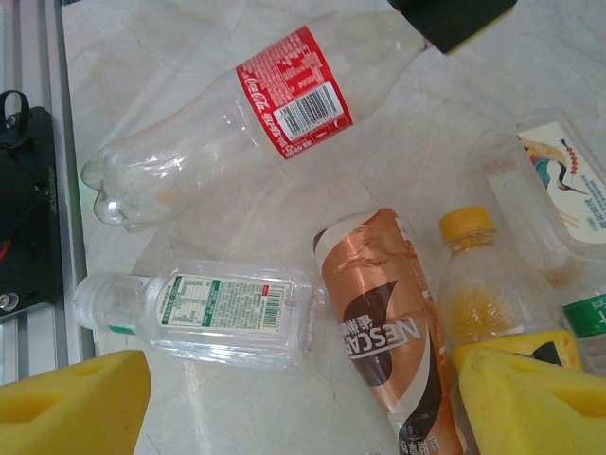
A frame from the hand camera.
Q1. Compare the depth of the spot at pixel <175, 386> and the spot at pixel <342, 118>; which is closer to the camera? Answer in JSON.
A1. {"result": "spot at pixel <342, 118>"}

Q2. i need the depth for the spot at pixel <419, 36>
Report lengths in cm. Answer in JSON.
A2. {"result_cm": 19.4}

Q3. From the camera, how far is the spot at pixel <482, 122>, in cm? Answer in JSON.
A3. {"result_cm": 29.8}

